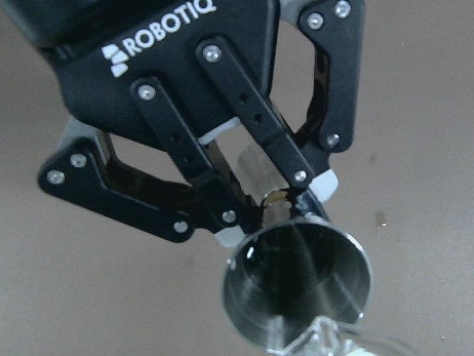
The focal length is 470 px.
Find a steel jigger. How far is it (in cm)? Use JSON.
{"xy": [300, 270], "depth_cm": 16.9}
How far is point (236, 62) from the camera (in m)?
0.152
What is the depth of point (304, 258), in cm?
17.1
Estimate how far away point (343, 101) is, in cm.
16.9
